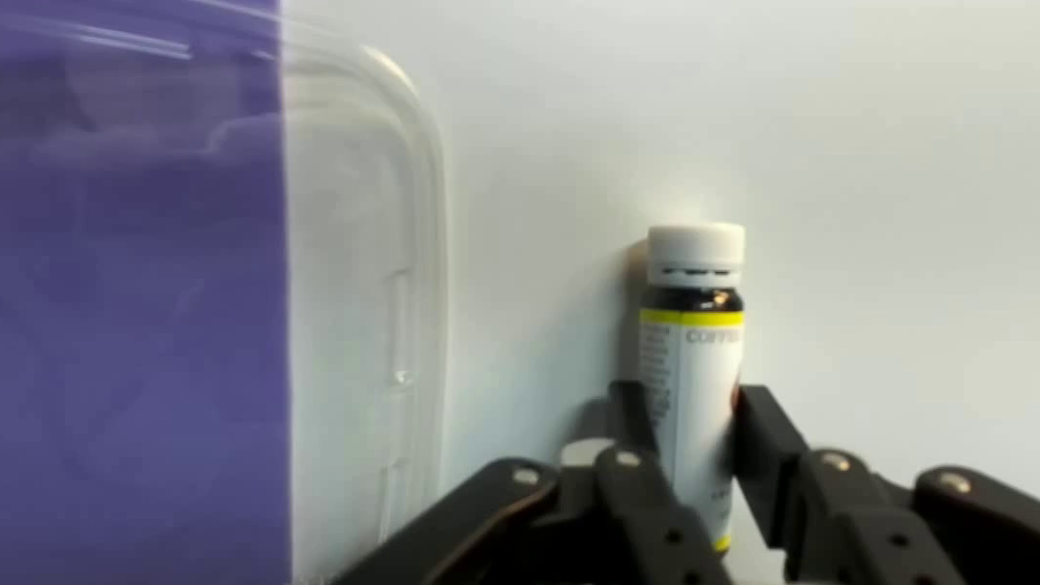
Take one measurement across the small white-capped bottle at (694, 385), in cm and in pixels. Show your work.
Physical span: about 2.3 cm
Endpoints: (638, 381), (737, 389)
Apparent span = sqrt((737 - 638)^2 + (389 - 381)^2) = 99 px
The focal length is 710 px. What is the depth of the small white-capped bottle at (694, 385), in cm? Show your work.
Distance from the camera = focal length * physical span / apparent span = 710 * 2.3 / 99 = 16.5 cm
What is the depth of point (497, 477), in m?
0.12
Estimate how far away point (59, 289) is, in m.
0.16
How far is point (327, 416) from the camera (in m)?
0.18
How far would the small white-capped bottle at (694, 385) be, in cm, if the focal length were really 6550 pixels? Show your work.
Distance from the camera = focal length * physical span / apparent span = 6550 * 2.3 / 99 = 152.2 cm
